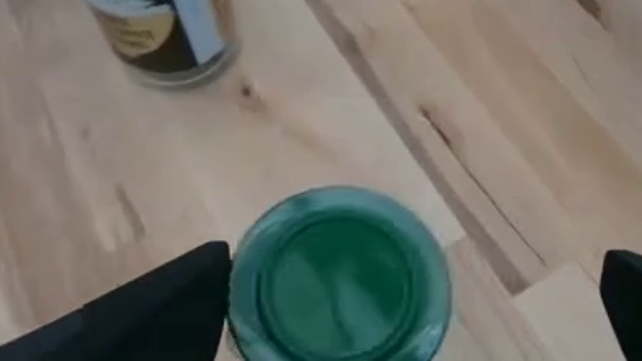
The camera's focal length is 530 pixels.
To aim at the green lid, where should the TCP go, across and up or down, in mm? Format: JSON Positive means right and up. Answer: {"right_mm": -16, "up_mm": -2}
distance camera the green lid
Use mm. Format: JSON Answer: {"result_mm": 104}
